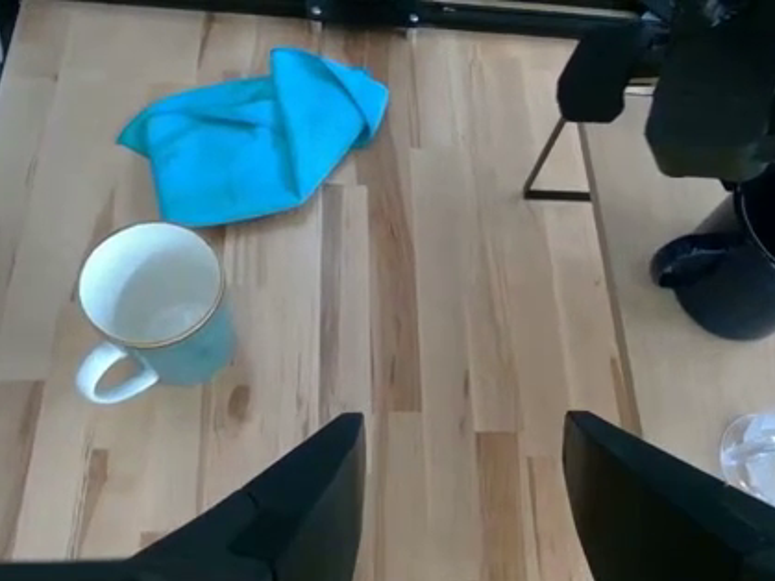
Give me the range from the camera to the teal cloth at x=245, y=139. The estimated depth of the teal cloth at x=245, y=139 from the camera is 58.1 centimeters.
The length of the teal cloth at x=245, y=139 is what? Lengthwise, the teal cloth at x=245, y=139 comes in at around 24.4 centimeters.
